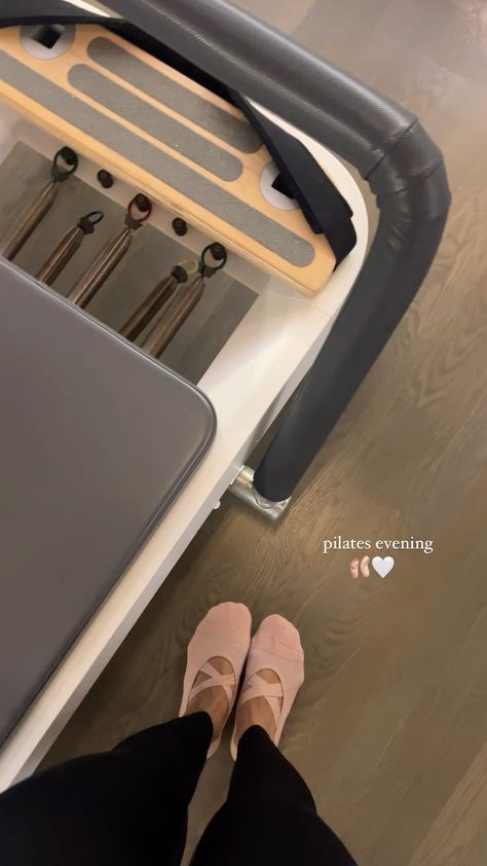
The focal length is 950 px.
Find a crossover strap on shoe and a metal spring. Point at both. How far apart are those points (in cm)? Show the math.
Crossover strap on shoe: pixel (264, 691), depth ≈ 139.1 cm
Metal spring: pixel (174, 317), depth ≈ 122.5 cm
Difference across the image ≈ 54.0 cm
Depth difference = 139.1 - 122.5 = 16.6 cm
Distance = sqrt(difference across the image^2 + depth difference^2) = sqrt(54.0^2 + 16.6^2) = 56.5 cm
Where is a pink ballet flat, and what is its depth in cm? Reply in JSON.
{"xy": [212, 645], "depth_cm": 138.7}
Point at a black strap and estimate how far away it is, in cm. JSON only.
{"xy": [305, 183], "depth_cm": 101.8}
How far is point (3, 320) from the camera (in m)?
0.999
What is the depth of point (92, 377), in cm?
98.6
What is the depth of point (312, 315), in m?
1.041
